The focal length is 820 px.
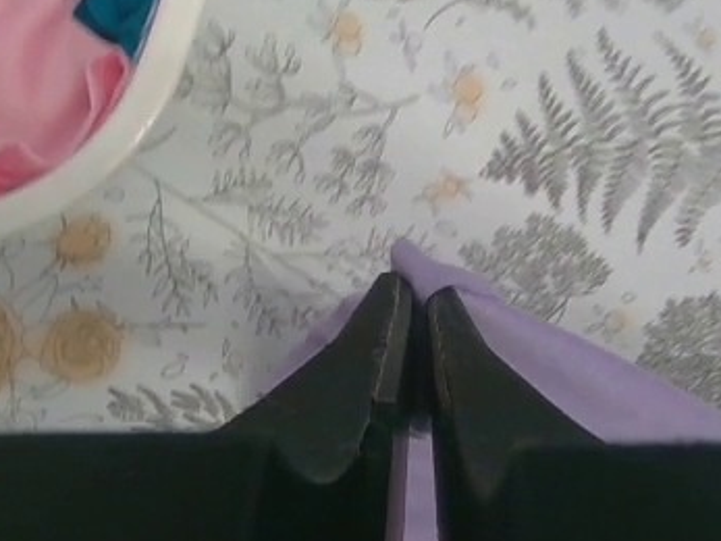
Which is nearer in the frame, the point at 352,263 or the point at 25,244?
the point at 25,244

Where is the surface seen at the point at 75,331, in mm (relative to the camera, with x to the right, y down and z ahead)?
(-105, 22, 314)

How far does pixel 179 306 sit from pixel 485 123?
14.6 centimetres

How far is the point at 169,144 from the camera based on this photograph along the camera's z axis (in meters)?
0.319

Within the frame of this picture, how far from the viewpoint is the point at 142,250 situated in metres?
0.318

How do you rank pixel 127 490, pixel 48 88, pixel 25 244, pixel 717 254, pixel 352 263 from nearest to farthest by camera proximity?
pixel 127 490
pixel 48 88
pixel 25 244
pixel 352 263
pixel 717 254

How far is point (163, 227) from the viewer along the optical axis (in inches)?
12.57

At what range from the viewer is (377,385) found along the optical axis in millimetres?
94

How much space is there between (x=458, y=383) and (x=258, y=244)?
239 millimetres

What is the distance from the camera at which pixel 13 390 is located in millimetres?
310

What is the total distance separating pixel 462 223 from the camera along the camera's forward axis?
0.343 meters

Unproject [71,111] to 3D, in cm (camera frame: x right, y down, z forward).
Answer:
(-9.0, -5.0, 25.9)

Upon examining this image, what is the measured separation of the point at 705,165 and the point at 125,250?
25.8 centimetres

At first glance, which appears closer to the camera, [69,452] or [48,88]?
[69,452]

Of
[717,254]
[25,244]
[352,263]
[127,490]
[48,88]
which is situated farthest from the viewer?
[717,254]

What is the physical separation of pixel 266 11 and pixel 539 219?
144mm

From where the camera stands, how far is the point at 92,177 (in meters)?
0.231

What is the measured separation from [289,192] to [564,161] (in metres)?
0.121

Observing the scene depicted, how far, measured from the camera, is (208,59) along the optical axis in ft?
1.054

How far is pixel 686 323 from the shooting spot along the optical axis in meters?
0.365

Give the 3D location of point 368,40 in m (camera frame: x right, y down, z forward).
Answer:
(0.004, -0.096, 0.334)

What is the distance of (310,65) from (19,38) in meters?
0.112

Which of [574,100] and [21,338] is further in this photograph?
[574,100]
